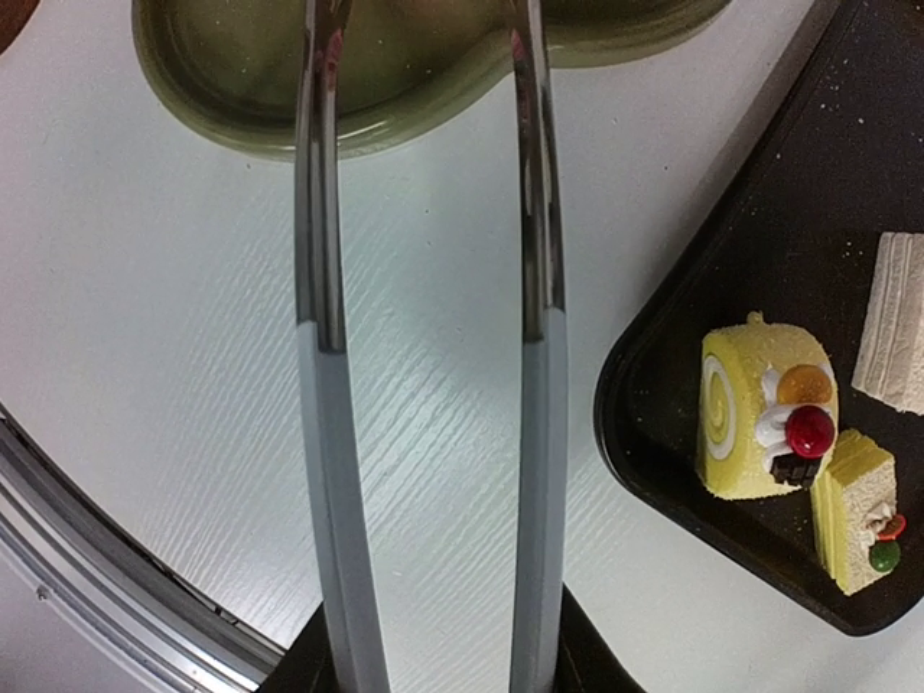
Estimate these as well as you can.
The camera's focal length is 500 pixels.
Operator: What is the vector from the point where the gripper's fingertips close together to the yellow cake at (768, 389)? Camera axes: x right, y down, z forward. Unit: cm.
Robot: (9.0, -4.0, 2.7)
